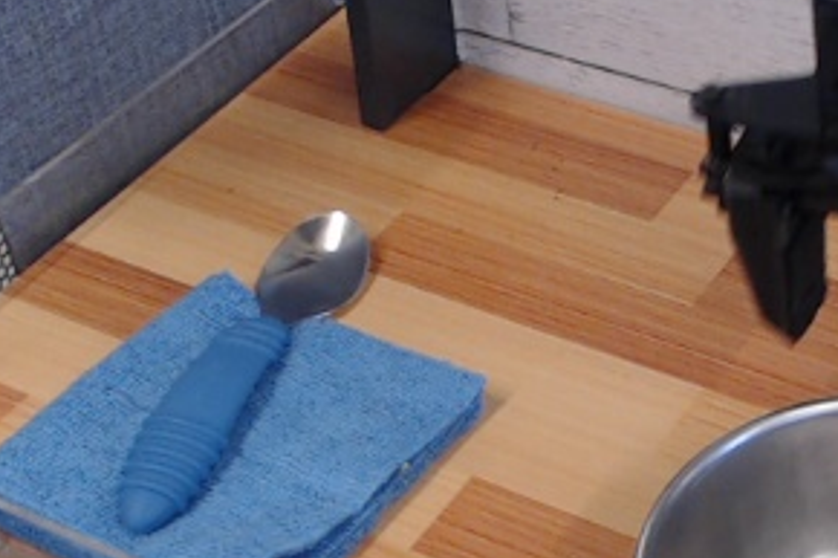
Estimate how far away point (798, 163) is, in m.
0.443
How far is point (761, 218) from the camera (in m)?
0.440
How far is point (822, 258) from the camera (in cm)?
47.6
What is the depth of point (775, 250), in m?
0.446
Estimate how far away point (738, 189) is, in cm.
43.6
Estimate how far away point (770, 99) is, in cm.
43.2
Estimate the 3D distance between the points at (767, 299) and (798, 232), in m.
0.019
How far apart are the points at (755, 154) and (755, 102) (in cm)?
1.3
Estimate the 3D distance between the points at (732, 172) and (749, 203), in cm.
0.9
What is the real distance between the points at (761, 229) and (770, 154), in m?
0.019
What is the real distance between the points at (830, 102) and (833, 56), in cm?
1.3
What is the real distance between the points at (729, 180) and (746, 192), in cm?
0.5
